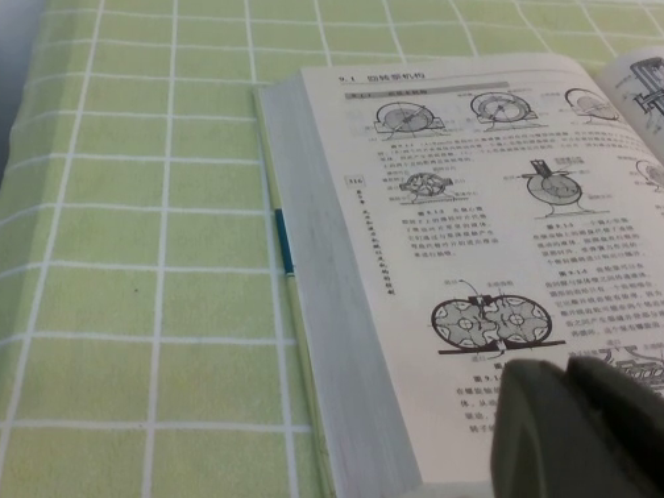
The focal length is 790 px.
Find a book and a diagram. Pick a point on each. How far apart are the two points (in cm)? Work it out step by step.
Book: at (474, 208), depth: about 36.0 cm
Diagram: at (399, 119), depth: about 42.1 cm
Gap across the image: about 5.3 cm
Depth gap = 42.1 - 36.0 = 6.1 cm
Total distance = sqrt(gap across the image^2 + depth gap^2) = sqrt(5.3^2 + 6.1^2) = 8.1 cm
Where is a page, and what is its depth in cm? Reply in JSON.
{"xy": [639, 81], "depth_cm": 45.4}
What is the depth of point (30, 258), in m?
0.349
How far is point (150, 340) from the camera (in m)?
0.317
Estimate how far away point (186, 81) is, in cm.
48.1
